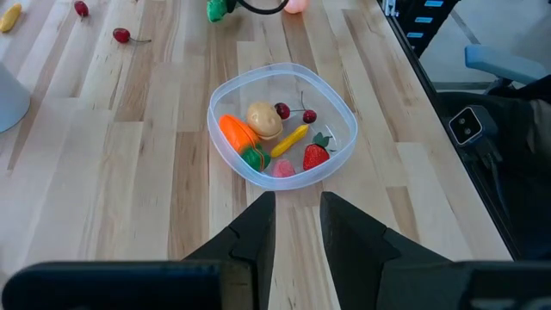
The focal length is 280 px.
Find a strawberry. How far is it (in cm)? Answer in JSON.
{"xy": [316, 155], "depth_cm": 35.2}
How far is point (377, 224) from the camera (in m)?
0.08
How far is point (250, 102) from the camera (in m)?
0.42
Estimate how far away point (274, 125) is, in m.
0.36
